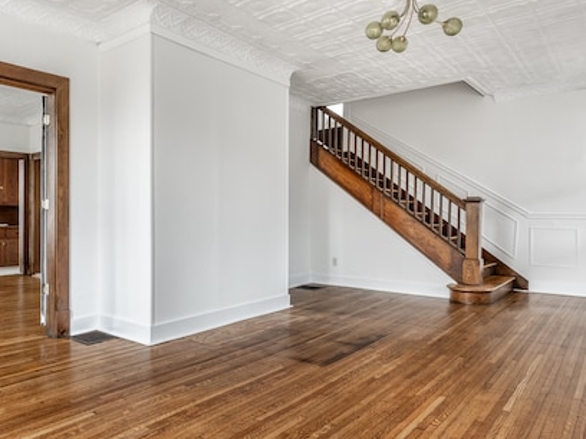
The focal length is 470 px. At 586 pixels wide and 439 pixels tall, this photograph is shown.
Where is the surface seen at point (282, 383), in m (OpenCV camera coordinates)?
(-0.08, 1.07, 3.07)

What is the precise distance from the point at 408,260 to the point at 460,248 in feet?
2.25

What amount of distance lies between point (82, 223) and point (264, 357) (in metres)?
2.09

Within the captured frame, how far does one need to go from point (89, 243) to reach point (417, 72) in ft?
14.6

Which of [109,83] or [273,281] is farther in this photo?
[273,281]

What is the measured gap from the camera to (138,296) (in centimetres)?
401

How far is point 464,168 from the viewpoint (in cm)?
776

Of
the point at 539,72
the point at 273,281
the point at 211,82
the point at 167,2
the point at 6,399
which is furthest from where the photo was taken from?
the point at 539,72

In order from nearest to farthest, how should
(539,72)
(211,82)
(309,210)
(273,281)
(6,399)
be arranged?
1. (6,399)
2. (211,82)
3. (273,281)
4. (539,72)
5. (309,210)

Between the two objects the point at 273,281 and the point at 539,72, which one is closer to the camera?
the point at 273,281

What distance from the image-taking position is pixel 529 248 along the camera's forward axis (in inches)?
287

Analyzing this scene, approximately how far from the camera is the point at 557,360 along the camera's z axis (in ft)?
12.6

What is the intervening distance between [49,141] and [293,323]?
115 inches

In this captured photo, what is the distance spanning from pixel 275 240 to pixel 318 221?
233 cm

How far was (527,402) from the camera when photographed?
294 cm

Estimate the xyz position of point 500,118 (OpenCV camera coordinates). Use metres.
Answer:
(3.00, -1.48, 7.50)

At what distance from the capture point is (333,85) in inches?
264

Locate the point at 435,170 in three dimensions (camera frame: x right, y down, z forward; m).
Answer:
(2.22, -0.78, 7.94)

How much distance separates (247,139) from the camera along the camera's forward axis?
5102 millimetres

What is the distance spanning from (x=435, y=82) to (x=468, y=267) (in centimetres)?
247

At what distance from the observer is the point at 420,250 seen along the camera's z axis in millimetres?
6882

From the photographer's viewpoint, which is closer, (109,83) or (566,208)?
(109,83)

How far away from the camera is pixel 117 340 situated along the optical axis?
12.9 feet
